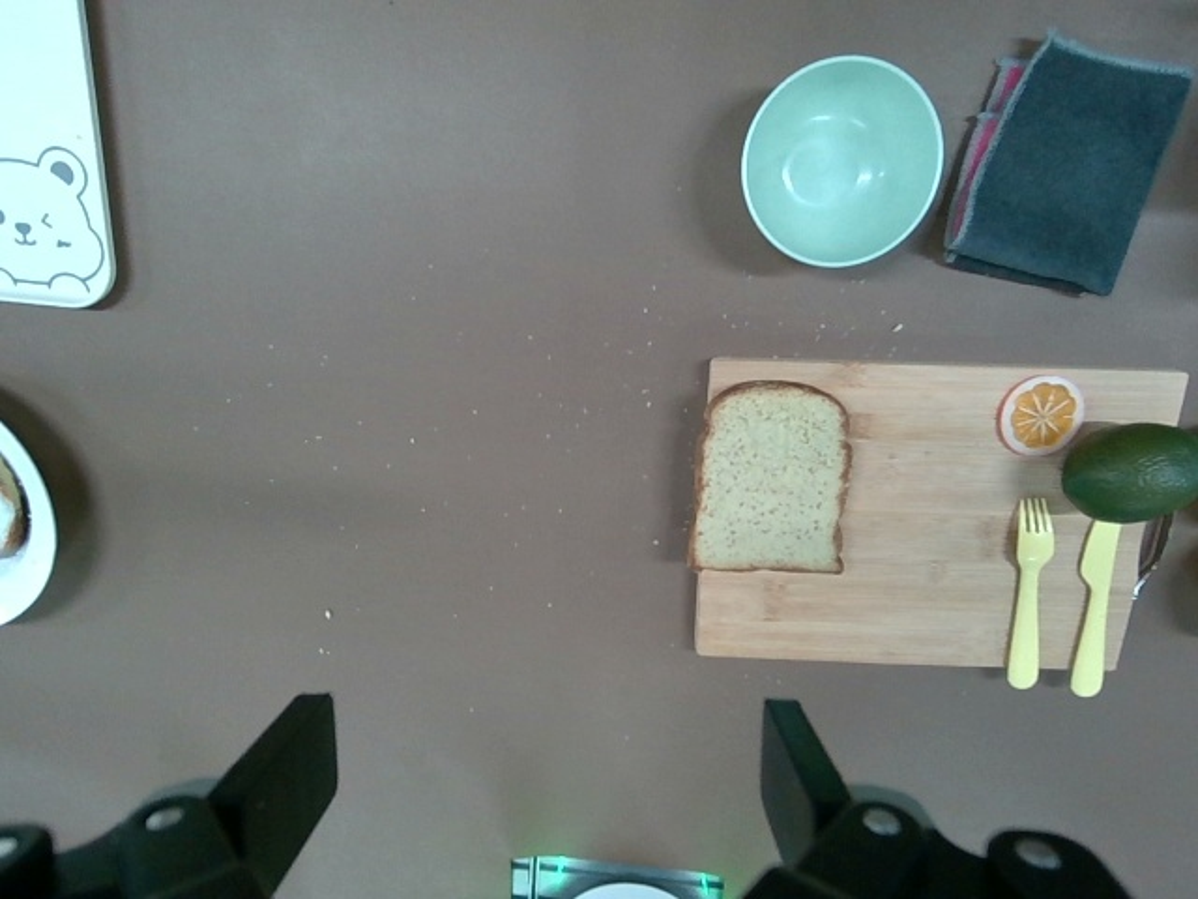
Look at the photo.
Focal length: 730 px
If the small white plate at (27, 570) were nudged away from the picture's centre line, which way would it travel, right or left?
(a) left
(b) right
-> (a)
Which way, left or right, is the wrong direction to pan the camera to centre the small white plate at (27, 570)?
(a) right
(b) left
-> (a)
